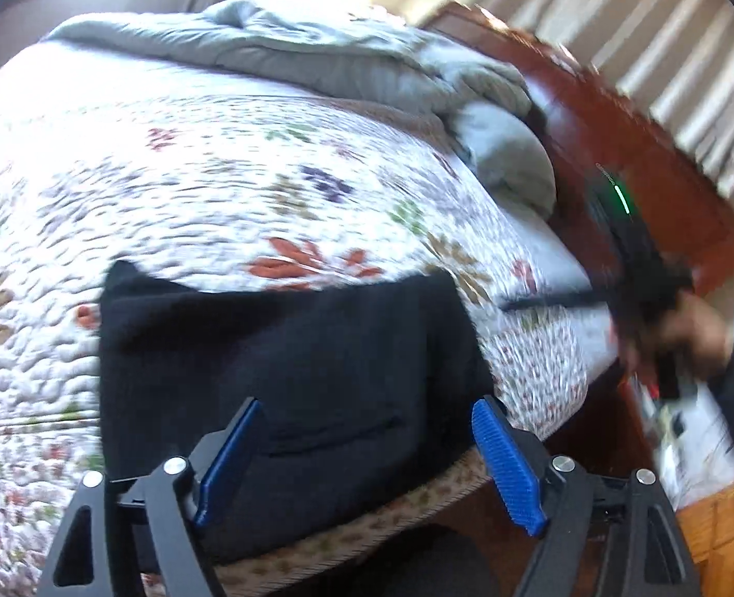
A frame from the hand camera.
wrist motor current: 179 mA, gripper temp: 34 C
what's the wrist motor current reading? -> The wrist motor current is 179 mA.
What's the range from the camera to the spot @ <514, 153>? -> 68.3 cm
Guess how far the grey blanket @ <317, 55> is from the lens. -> 64.5 cm
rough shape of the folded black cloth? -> Roughly rectangular
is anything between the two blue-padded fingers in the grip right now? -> No, the fingers are open and don't appear to be gripping anything.
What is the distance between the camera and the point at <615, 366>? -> 60.4 cm
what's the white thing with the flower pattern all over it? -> It's a quilted floral bedspread covering the bed.
